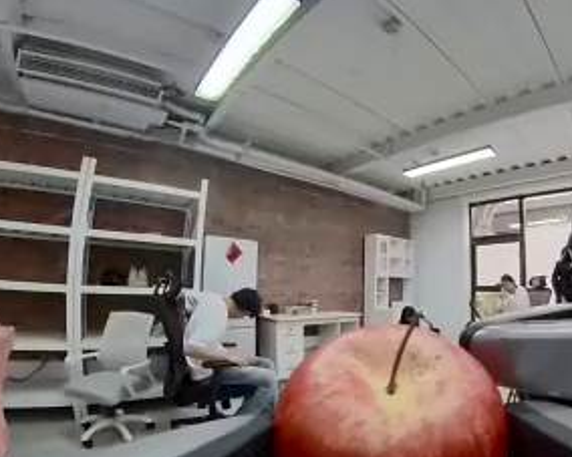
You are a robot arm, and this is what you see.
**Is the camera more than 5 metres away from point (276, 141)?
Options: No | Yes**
No

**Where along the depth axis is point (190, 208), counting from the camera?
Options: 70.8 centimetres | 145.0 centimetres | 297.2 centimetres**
297.2 centimetres

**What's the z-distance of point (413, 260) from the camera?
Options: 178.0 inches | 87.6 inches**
178.0 inches

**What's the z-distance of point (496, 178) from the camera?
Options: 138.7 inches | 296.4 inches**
138.7 inches

